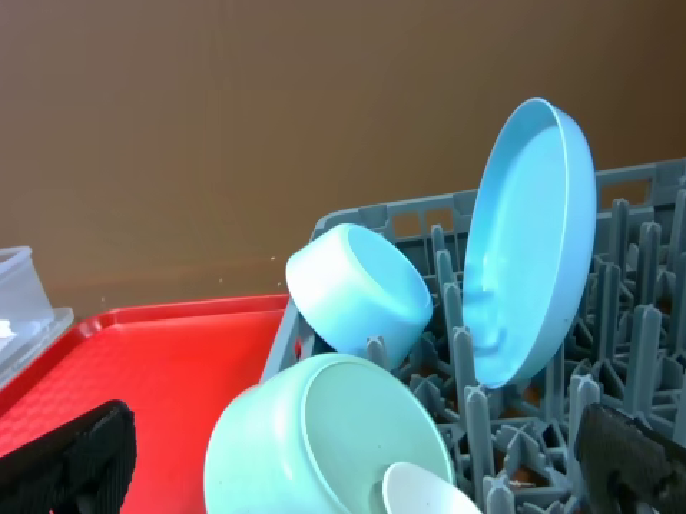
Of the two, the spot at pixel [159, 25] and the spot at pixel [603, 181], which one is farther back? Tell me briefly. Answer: The spot at pixel [159, 25], by depth.
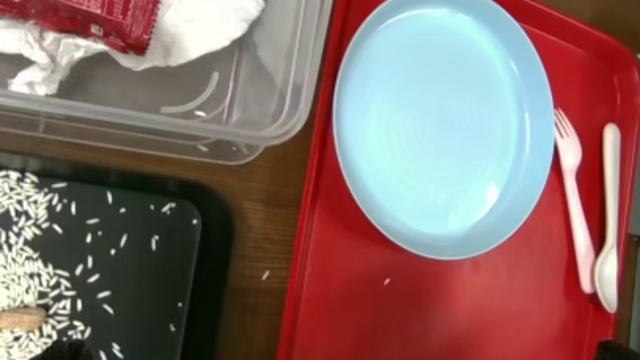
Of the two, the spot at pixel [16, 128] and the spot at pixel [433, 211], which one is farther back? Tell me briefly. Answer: The spot at pixel [433, 211], by depth.
